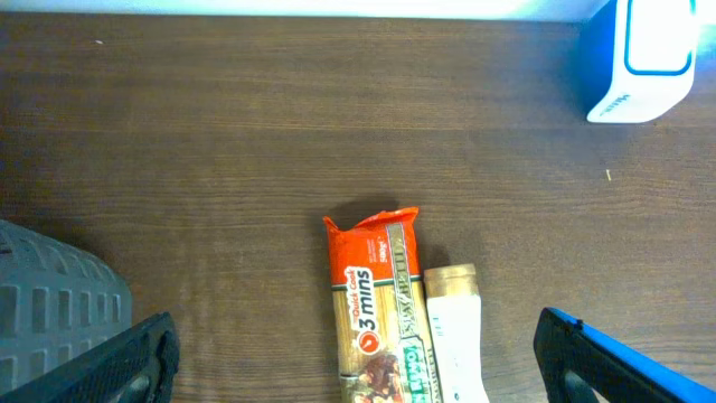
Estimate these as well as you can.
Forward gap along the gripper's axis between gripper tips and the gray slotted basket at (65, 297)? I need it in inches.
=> About 4.3in along the axis.
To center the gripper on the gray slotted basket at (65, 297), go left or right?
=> From what I can see, left.
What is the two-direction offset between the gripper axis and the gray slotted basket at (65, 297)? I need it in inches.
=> It's 7.4in to the left and 3.3in down in the gripper's frame.
